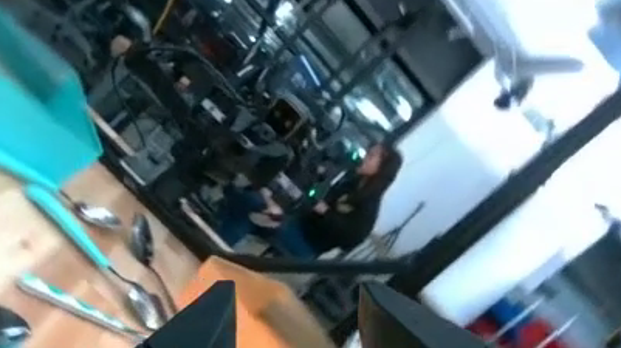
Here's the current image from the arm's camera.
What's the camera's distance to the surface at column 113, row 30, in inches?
around 158.1 inches
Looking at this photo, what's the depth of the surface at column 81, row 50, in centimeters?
around 398.6 centimeters
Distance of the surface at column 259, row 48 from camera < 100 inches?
no
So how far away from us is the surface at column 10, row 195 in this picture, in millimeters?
around 437 millimeters
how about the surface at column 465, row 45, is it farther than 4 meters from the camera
yes
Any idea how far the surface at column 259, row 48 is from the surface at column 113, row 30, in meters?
around 1.227 meters
